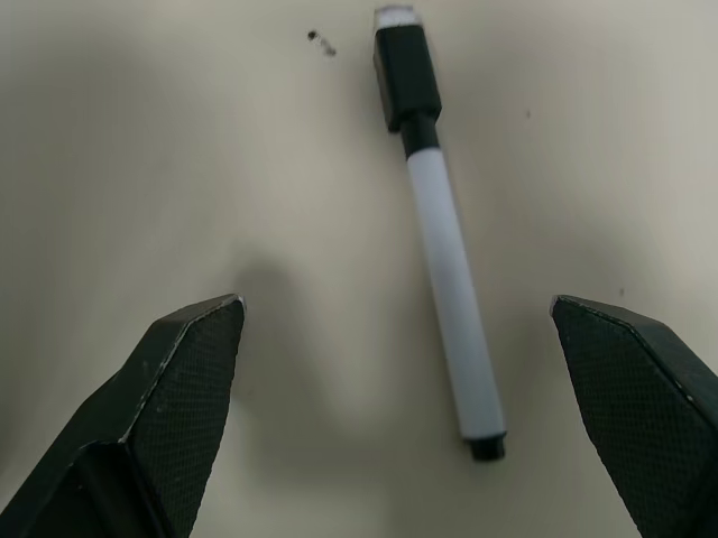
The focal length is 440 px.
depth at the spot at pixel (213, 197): 4.3 inches.
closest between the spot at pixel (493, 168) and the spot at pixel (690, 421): The spot at pixel (690, 421).
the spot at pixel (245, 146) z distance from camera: 4.5 inches.
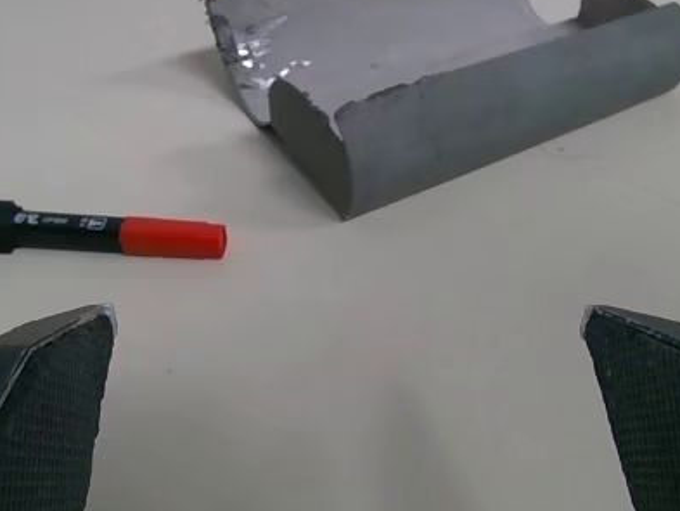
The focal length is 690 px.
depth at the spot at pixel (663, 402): 3.3 inches.
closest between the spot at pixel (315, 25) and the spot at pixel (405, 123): The spot at pixel (405, 123).
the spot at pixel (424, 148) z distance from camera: 8.5 inches.
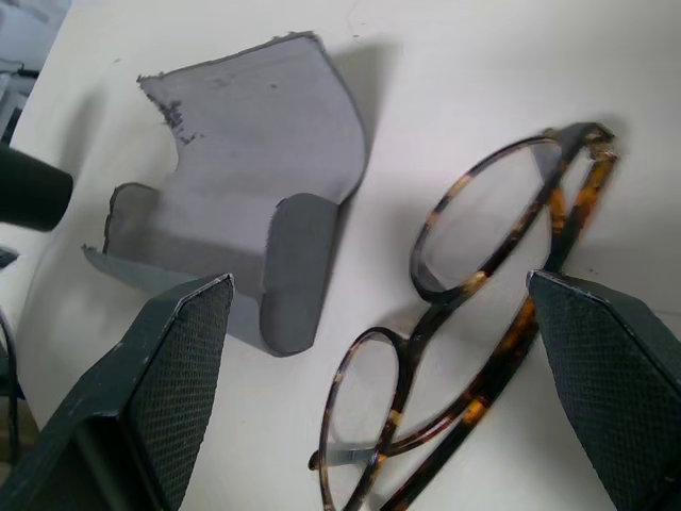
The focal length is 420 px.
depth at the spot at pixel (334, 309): 6.0 inches.
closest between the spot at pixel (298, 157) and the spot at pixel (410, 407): The spot at pixel (410, 407).
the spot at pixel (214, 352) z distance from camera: 3.4 inches.
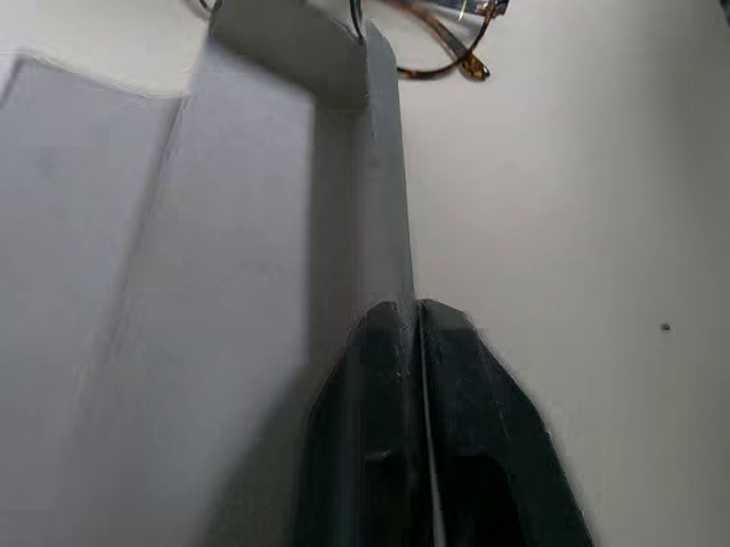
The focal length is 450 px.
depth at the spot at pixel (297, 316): 4.3 inches.
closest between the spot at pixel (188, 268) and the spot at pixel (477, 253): The spot at pixel (188, 268).
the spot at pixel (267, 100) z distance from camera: 5.8 inches.
